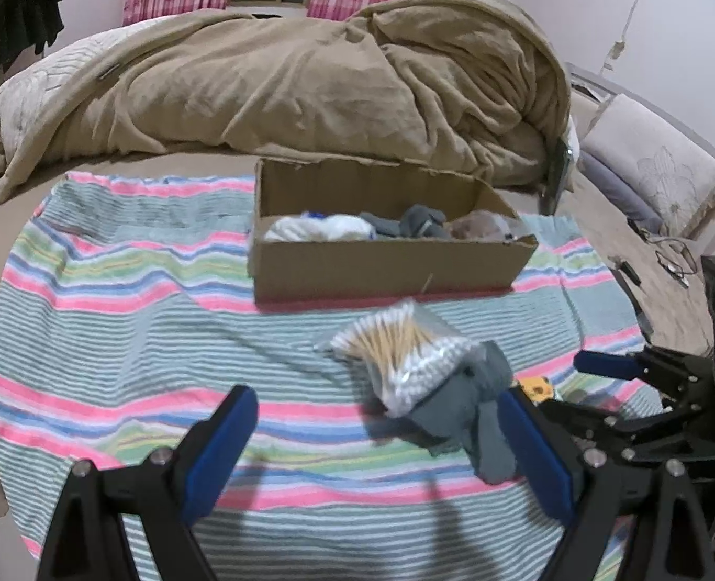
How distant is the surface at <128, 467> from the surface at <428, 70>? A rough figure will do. 62 centimeters
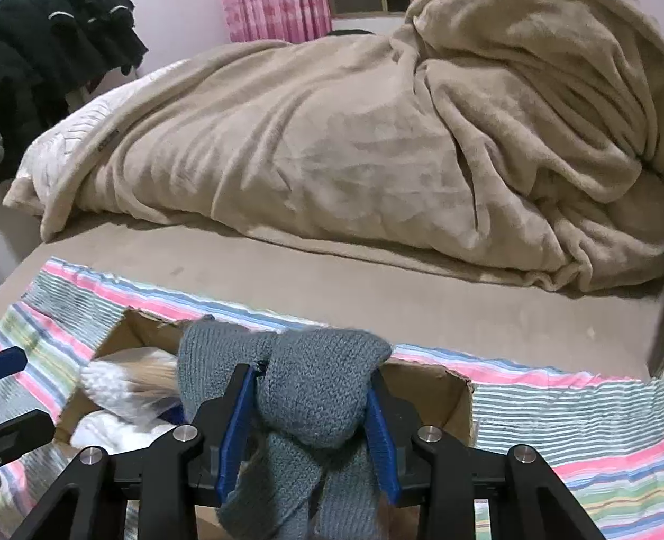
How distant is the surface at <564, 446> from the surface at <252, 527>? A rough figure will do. 23 centimeters
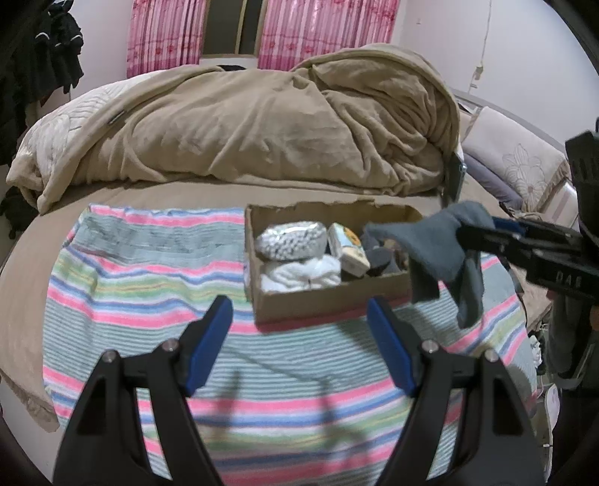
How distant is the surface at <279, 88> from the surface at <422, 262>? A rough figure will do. 61 centimeters
